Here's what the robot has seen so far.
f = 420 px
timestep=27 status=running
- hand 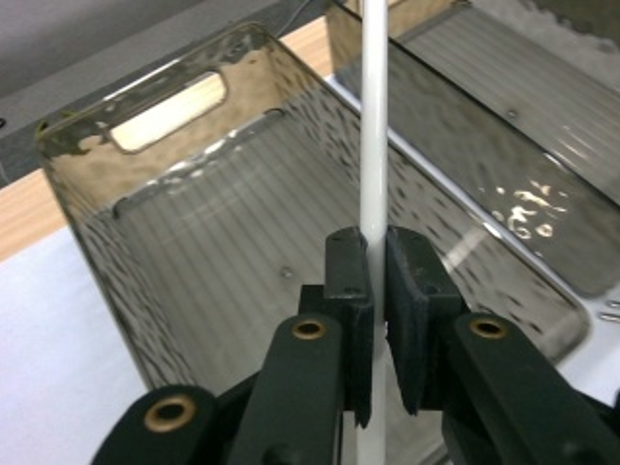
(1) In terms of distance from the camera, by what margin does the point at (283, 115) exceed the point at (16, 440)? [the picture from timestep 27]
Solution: 86 mm
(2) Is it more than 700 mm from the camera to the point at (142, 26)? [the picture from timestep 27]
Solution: yep
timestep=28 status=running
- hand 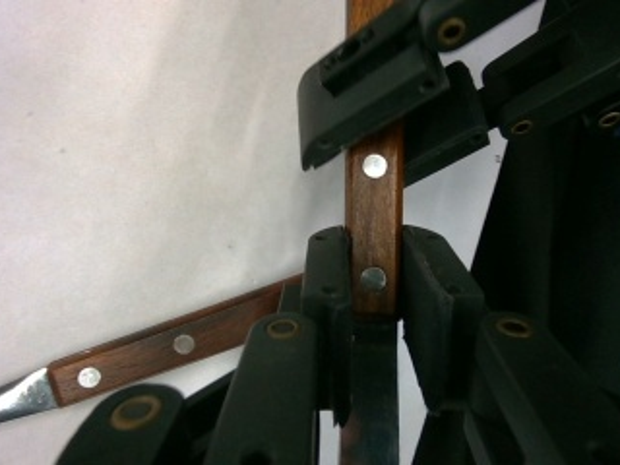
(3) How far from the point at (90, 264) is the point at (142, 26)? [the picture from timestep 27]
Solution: 1679 mm
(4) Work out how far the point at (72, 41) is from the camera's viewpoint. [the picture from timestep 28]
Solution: 128 mm
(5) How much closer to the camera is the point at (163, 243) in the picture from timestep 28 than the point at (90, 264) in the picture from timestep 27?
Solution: 63 mm
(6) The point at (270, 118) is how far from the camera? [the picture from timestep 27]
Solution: 332 mm
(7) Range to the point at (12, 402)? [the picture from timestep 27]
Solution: 256 mm
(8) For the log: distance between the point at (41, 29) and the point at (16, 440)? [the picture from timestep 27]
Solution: 1892 mm
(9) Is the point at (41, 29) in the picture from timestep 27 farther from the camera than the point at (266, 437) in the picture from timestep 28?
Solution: yep
